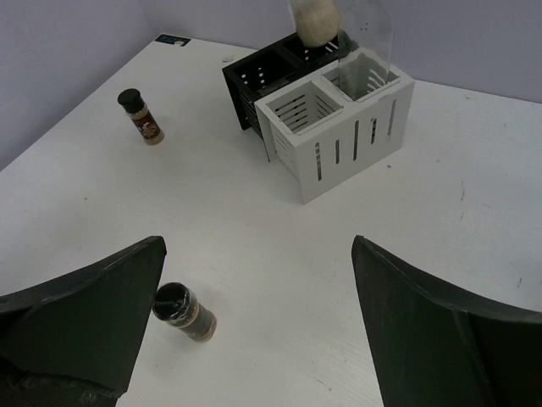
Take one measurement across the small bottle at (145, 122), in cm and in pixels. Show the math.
Real size ≈ 10.9 cm
Edges: (124, 90), (159, 141)
Size in the image = √((159 − 124)² + (141 − 90)²) = 62 px
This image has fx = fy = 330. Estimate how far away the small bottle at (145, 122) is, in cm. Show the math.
Distance from the camera = focal length × real size ÷ size in the image = 330 × 10.9 ÷ 62 = 58.0 cm
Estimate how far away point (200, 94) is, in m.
0.713
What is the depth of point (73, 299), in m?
0.083
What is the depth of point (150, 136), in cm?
63.2
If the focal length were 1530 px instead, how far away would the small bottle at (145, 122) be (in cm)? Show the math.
Distance from the camera = focal length × real size ÷ size in the image = 1530 × 10.9 ÷ 62 = 269.0 cm
